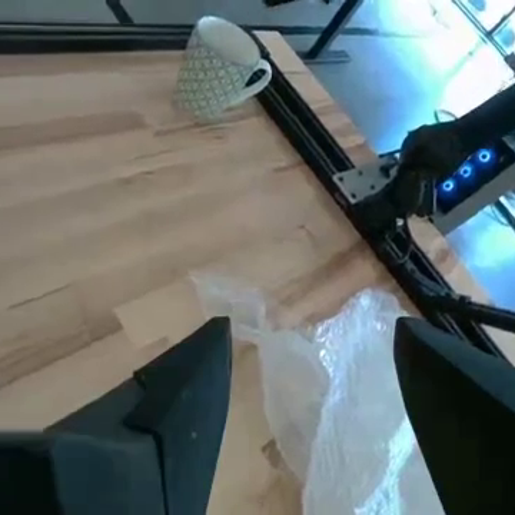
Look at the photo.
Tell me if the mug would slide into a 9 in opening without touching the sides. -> Yes
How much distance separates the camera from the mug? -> Around 21.4 in
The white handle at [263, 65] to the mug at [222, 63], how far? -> Around 2.6 in
